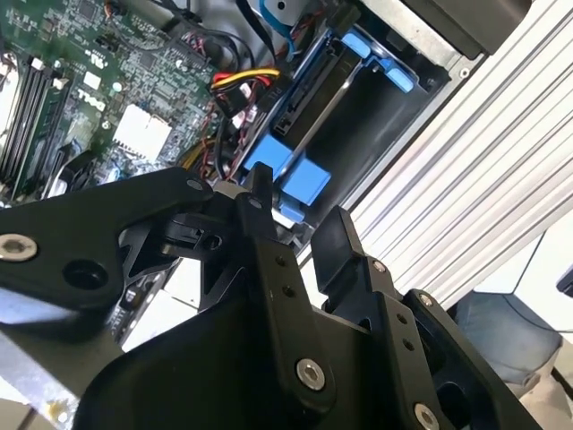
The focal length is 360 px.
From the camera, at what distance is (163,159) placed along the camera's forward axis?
1.203 ft

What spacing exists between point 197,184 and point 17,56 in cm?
33.4

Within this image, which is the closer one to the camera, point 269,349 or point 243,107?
point 269,349

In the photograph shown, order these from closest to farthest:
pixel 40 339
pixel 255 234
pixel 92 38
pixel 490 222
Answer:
1. pixel 40 339
2. pixel 255 234
3. pixel 92 38
4. pixel 490 222

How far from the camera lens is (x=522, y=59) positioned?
13.46 inches

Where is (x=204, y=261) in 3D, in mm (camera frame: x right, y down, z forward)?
(-24, 14, 106)

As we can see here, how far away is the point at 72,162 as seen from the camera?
31.2 centimetres

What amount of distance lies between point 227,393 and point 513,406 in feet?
0.229

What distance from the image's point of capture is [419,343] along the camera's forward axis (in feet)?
0.285

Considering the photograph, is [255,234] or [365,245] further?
[365,245]

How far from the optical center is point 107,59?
1.052ft

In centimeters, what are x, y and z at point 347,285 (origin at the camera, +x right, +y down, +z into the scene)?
(2.1, 2.4, 11.9)

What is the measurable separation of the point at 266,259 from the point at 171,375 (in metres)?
0.035

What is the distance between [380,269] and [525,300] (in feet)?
2.206

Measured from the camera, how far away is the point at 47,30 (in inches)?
12.13

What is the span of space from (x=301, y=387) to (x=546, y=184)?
1.502ft

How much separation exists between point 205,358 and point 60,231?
1.48 inches

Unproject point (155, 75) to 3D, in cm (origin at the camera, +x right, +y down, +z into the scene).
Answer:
(-12.1, -12.9, 32.7)

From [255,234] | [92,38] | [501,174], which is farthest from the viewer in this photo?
[501,174]

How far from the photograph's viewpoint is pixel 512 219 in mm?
427

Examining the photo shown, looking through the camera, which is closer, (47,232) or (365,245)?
(47,232)

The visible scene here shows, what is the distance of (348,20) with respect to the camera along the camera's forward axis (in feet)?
0.557

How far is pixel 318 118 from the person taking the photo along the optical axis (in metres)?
0.215
